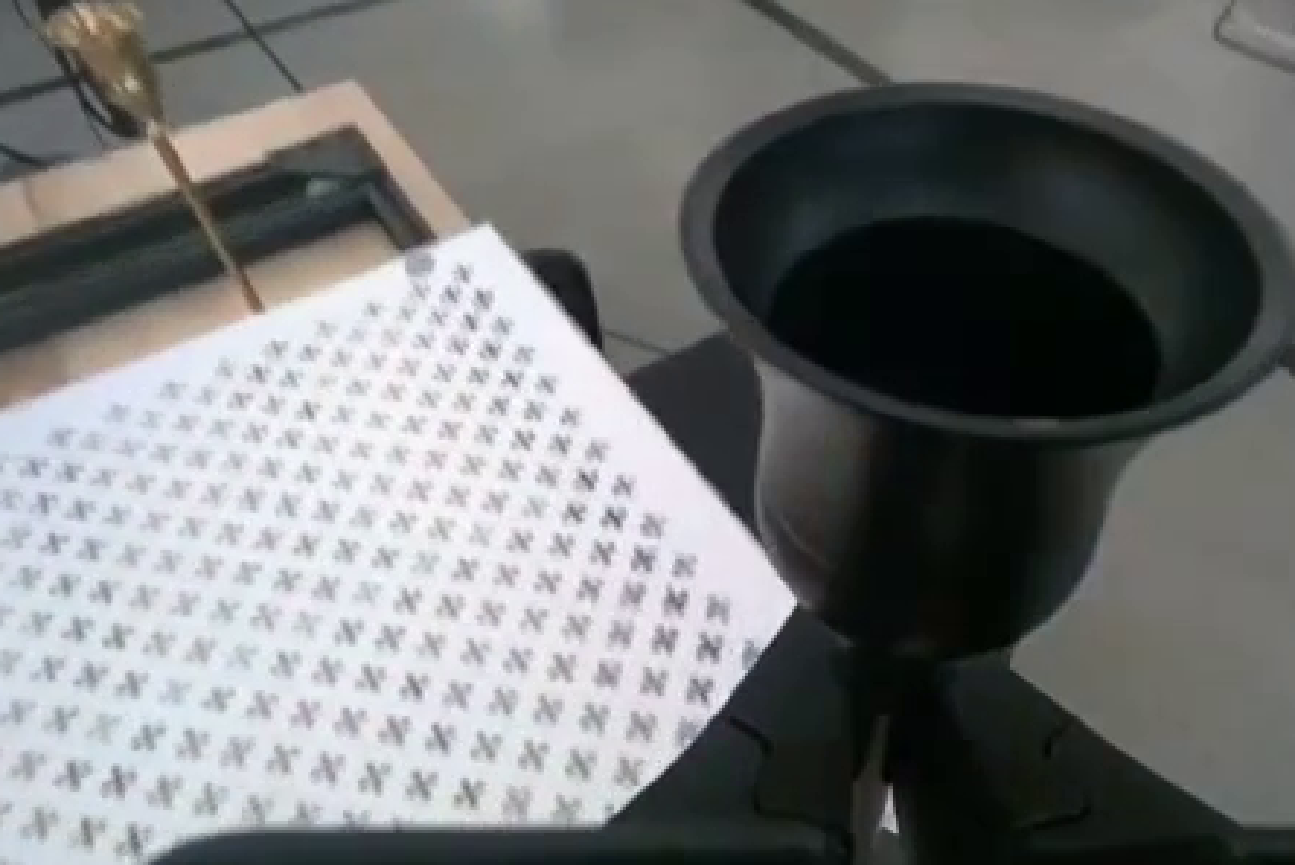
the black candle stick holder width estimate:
1.6 inches
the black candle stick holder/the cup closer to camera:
the cup
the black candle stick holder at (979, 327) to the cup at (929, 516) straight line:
1.2 inches
